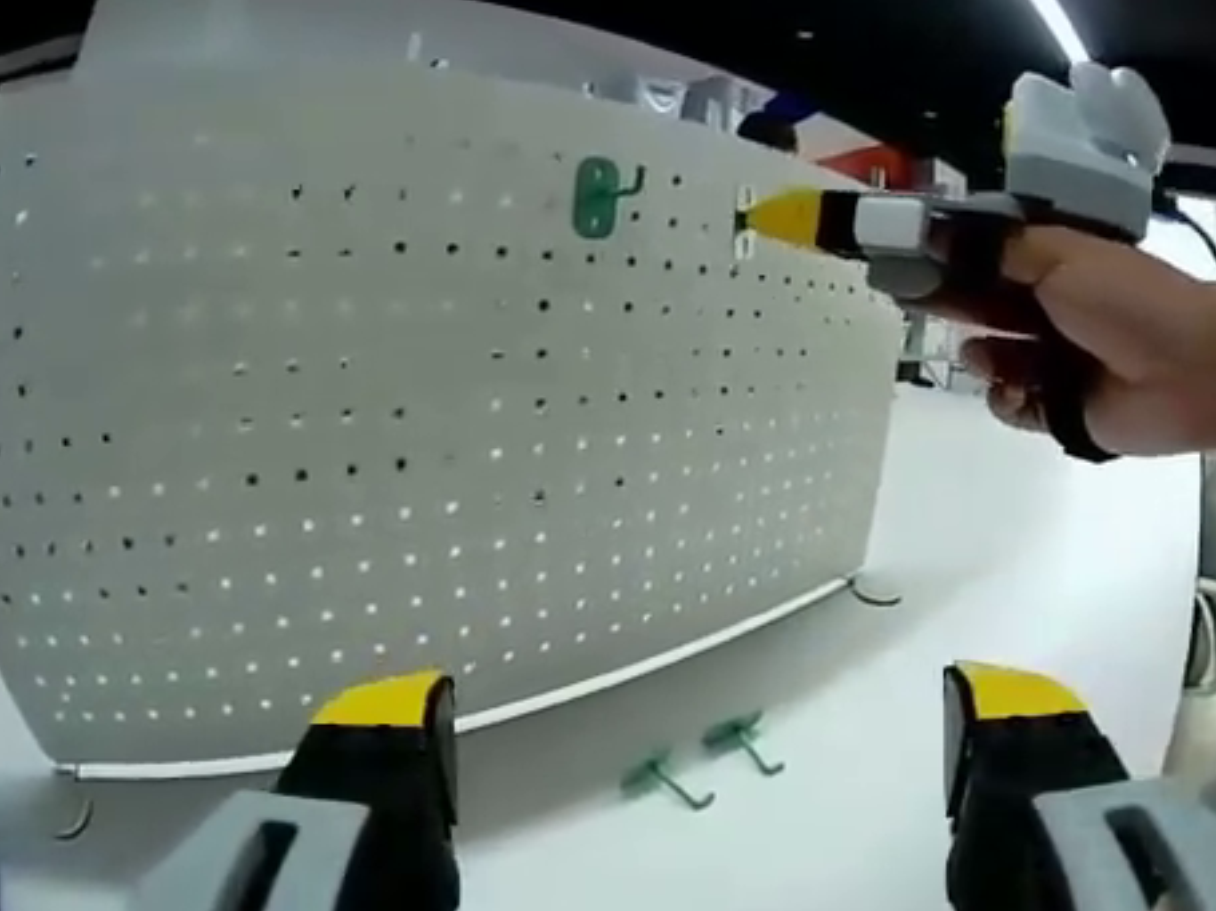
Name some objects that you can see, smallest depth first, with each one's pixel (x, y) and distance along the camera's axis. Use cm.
- green hook: [650, 776], 28.1 cm
- green hook: [599, 191], 28.5 cm
- green hook: [738, 733], 31.6 cm

